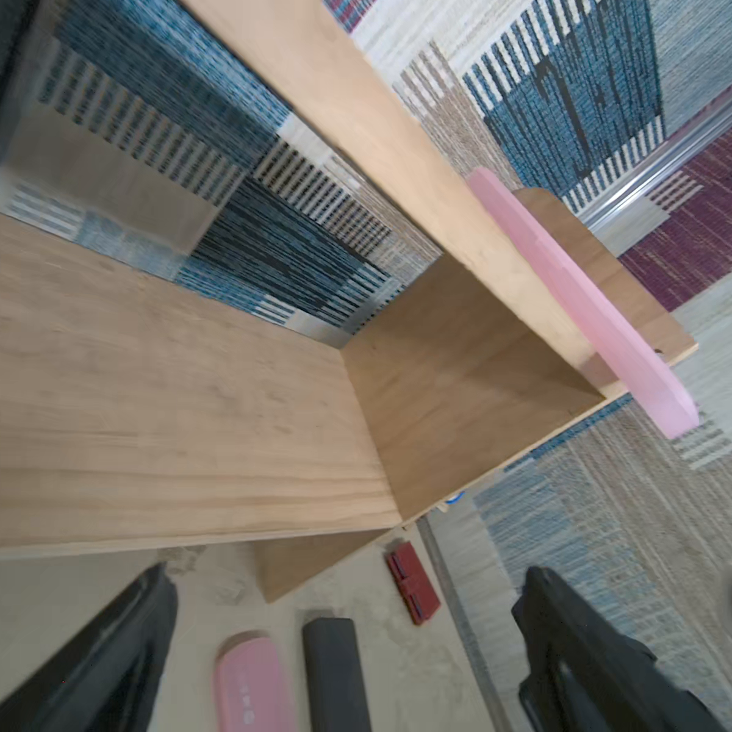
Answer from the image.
Find the left/right offset of the pink case @ (252, 695) relative to the tips of the gripper. I need it in inches.
Answer: 3.9 inches to the left.
the depth at the pink case @ (252, 695), in inches?
Answer: 16.0 inches.
